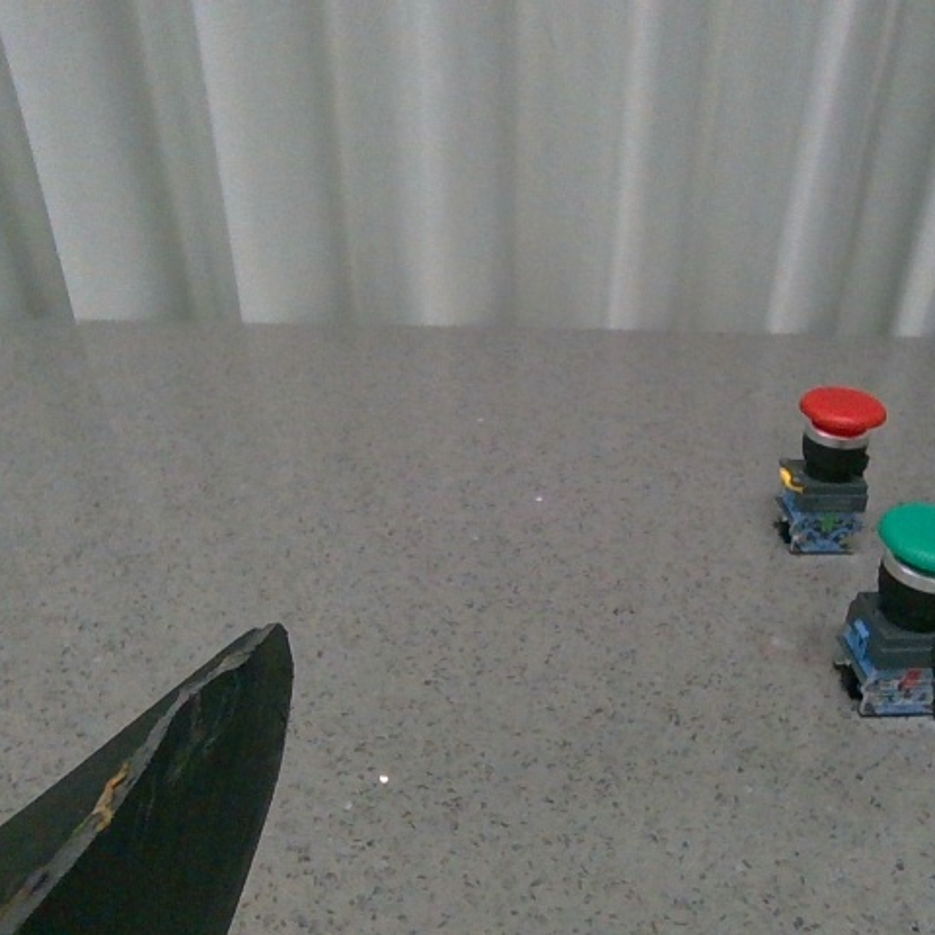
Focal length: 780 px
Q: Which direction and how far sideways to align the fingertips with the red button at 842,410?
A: Something like 135 millimetres to the right.
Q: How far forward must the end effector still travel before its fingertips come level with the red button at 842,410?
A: Around 244 millimetres to go.
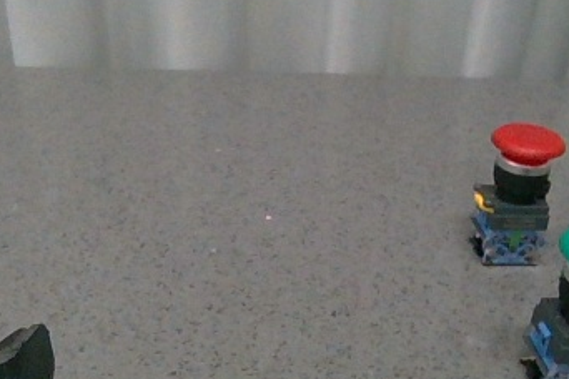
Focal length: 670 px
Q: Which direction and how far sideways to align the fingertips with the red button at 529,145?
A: Something like 138 millimetres to the right.
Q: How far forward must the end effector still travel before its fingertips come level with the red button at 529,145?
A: Around 242 millimetres to go.
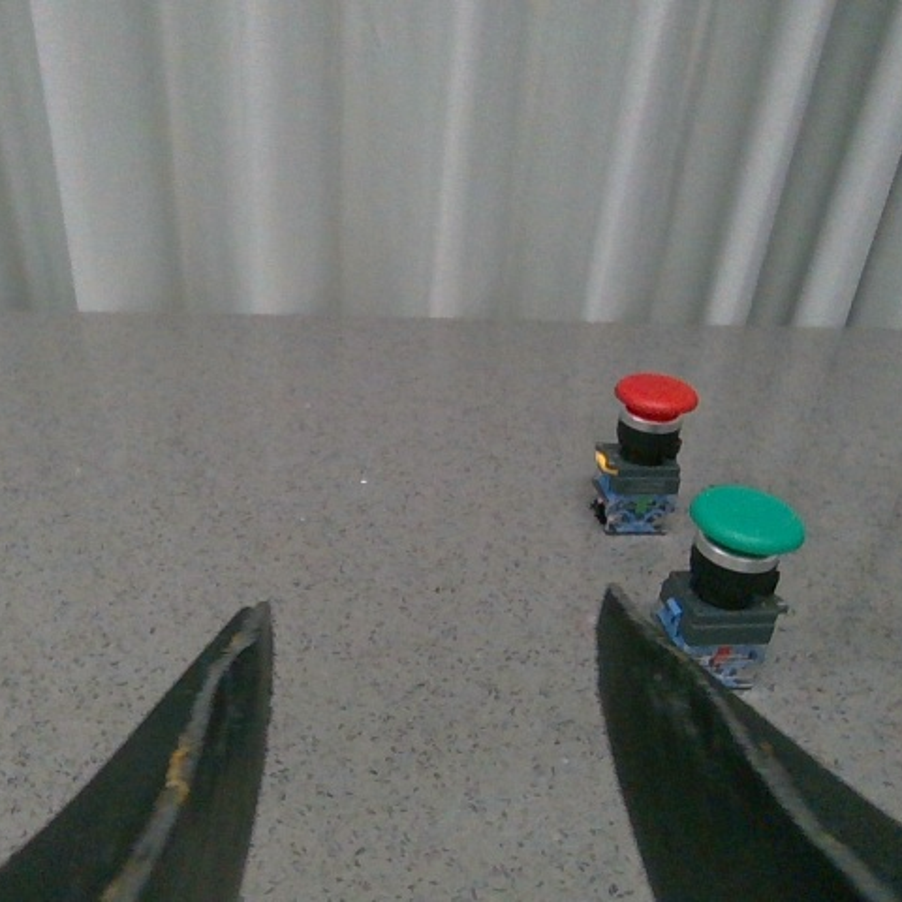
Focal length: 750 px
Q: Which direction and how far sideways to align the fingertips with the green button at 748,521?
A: Something like 133 millimetres to the right.
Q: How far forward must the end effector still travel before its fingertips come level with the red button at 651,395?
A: Around 244 millimetres to go.
